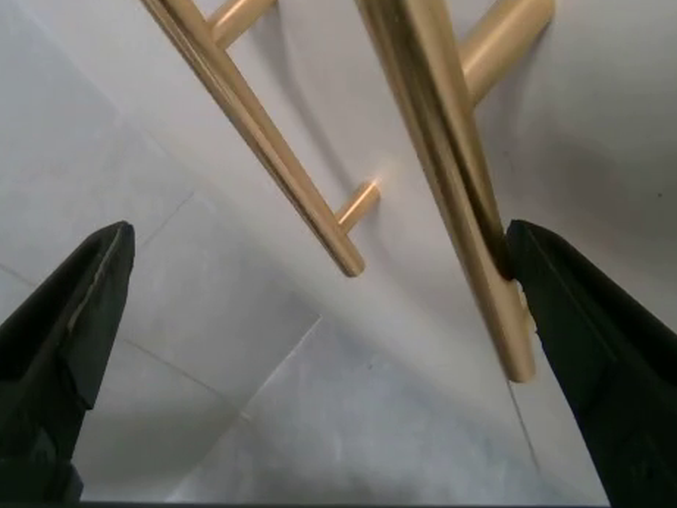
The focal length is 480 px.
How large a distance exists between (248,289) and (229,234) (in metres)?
0.110

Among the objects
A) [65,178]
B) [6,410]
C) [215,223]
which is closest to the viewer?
[6,410]

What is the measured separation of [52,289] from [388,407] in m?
0.725

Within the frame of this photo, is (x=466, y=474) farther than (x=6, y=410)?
Yes

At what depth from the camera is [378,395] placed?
781mm

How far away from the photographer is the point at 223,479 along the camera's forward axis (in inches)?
31.80

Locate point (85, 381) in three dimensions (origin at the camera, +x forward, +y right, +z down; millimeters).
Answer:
(88, -49, 24)

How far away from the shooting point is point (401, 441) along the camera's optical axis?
2.399 feet

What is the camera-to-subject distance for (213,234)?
64.1 cm

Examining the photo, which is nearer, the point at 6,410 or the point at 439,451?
the point at 6,410

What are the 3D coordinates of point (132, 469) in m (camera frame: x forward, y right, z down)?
(0.735, -0.326, 0.342)

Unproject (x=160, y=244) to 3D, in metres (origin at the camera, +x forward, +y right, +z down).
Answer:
(0.593, -0.226, -0.012)

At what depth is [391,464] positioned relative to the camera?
2.361 feet

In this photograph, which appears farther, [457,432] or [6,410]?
[457,432]

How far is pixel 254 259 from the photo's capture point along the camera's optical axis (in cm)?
71.0

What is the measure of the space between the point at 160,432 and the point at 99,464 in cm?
9.8

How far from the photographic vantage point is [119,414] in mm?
673

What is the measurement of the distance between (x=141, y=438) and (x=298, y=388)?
26.8 cm

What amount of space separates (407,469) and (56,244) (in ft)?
1.827

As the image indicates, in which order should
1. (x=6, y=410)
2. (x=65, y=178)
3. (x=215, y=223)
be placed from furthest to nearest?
(x=215, y=223) → (x=65, y=178) → (x=6, y=410)

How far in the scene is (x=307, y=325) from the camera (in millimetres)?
863

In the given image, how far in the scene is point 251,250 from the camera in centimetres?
69.8

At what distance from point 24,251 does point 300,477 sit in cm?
52.8
